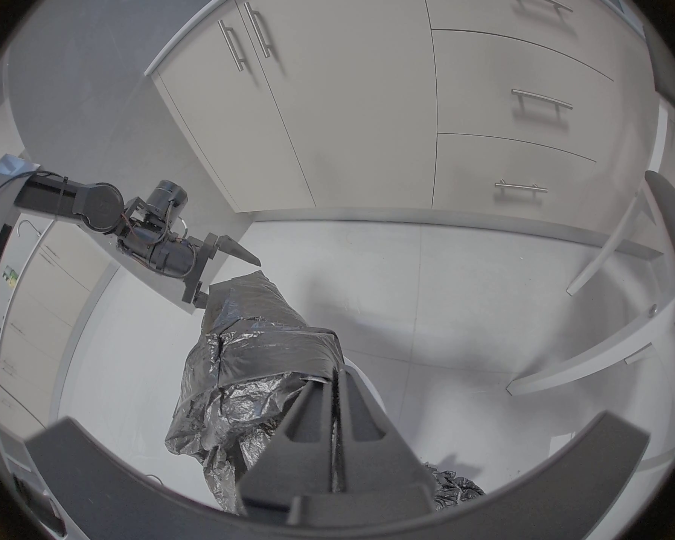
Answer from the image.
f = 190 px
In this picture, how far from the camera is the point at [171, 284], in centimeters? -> about 55.9 cm
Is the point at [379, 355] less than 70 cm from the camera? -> yes
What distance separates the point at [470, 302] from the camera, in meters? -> about 0.456 m
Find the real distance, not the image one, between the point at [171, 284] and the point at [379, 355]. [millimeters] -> about 719 mm
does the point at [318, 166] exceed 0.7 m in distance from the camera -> no
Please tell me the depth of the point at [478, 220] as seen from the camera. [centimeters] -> about 55.8 cm
